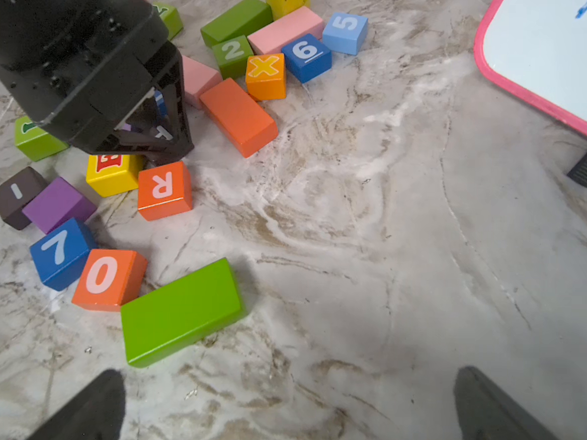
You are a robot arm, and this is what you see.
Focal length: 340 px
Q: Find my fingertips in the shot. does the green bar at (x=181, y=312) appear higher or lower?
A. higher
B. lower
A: A
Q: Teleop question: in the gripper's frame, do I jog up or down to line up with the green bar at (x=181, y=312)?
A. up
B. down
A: B
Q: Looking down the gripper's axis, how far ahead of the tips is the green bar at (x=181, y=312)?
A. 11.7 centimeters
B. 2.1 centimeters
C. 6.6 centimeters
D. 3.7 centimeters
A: C
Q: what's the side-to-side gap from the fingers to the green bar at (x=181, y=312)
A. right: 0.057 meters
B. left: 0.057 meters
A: B
